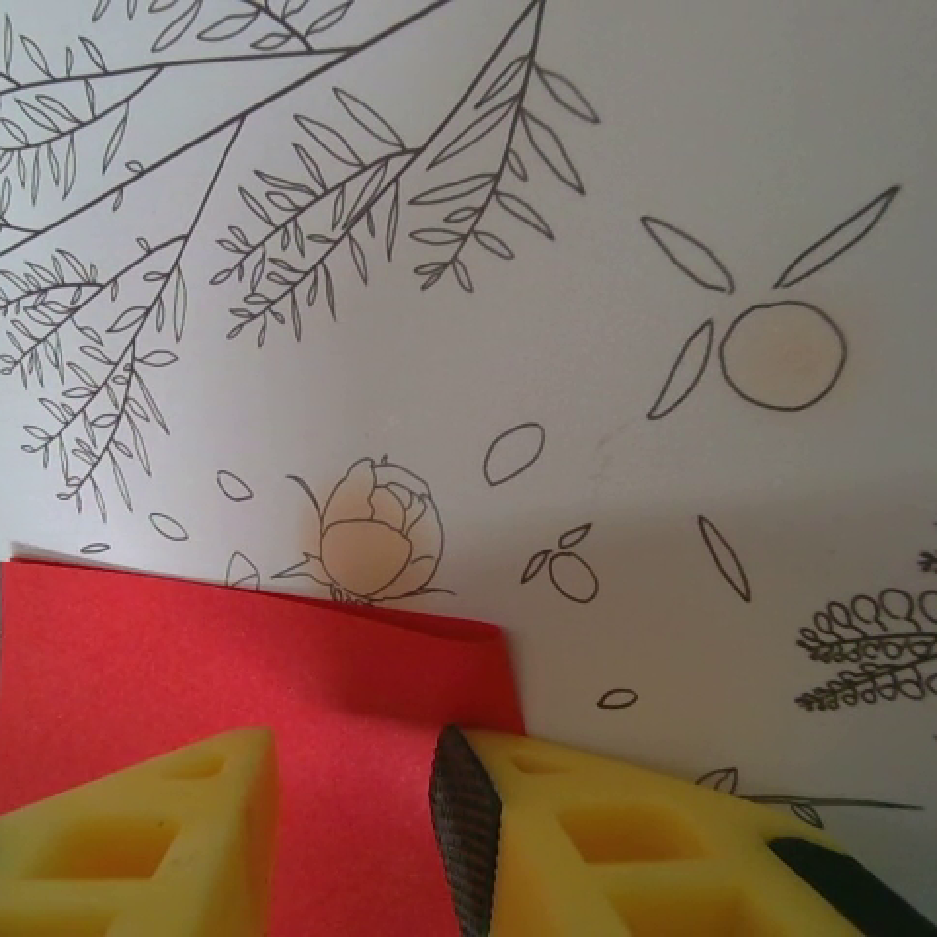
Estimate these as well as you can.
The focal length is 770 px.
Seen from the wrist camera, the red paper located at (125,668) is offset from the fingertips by 3.9 centimetres to the left.
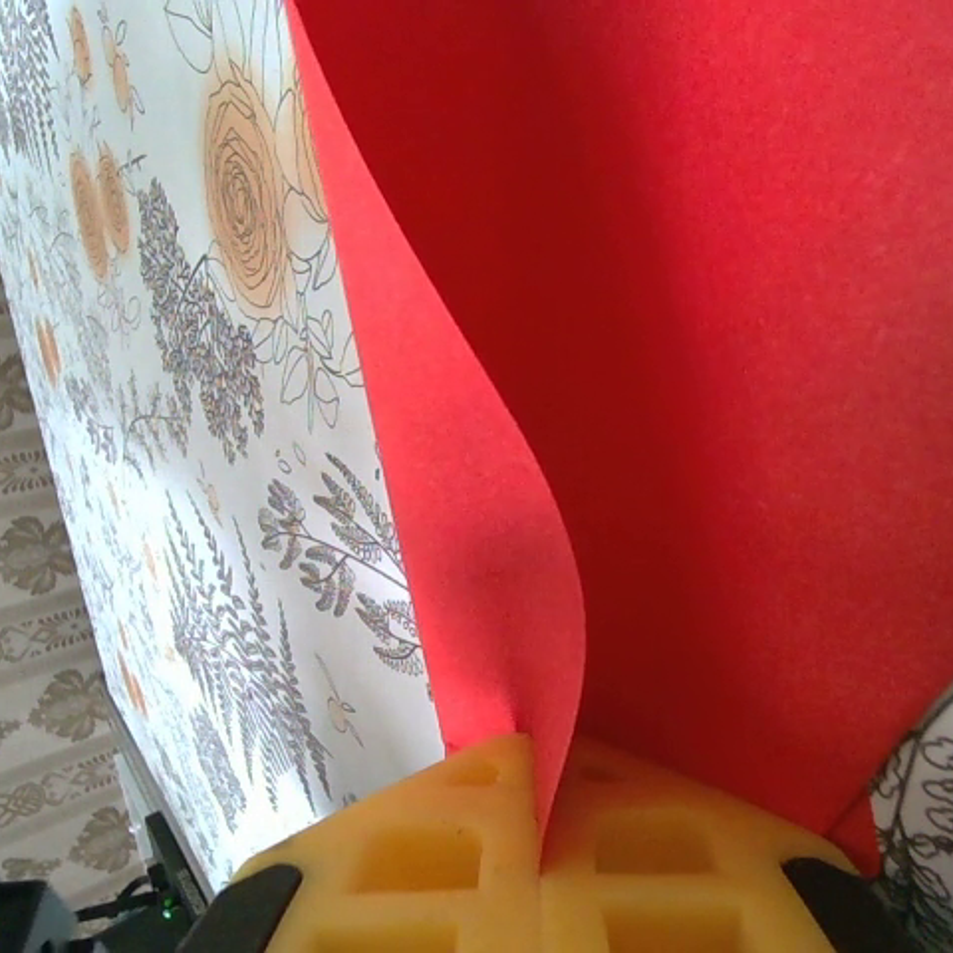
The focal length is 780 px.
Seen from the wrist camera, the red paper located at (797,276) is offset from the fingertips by 1.7 centimetres to the right.
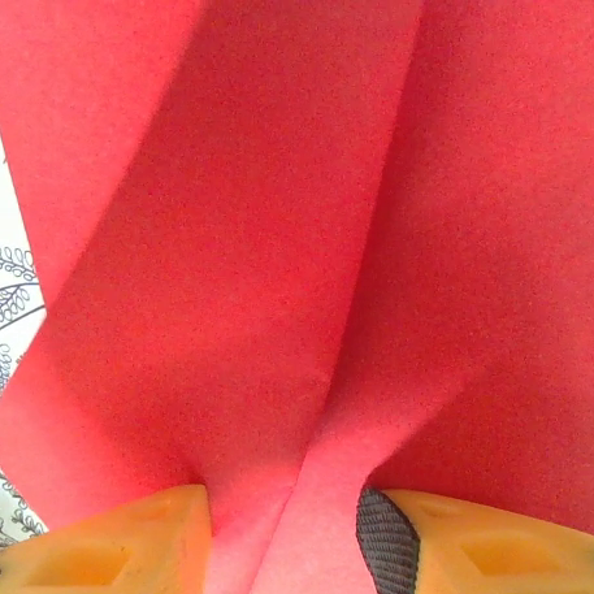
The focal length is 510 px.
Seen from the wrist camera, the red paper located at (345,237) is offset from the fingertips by 0.6 centimetres to the right.
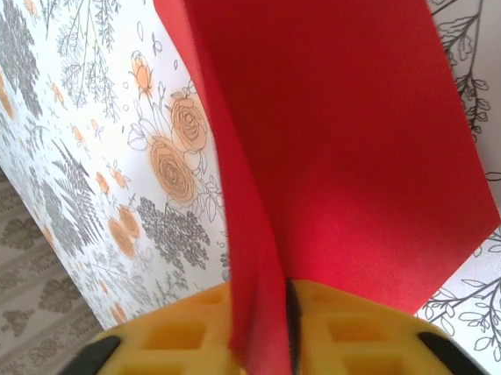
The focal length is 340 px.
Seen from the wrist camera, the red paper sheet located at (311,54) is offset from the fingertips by 1.3 centimetres to the right.
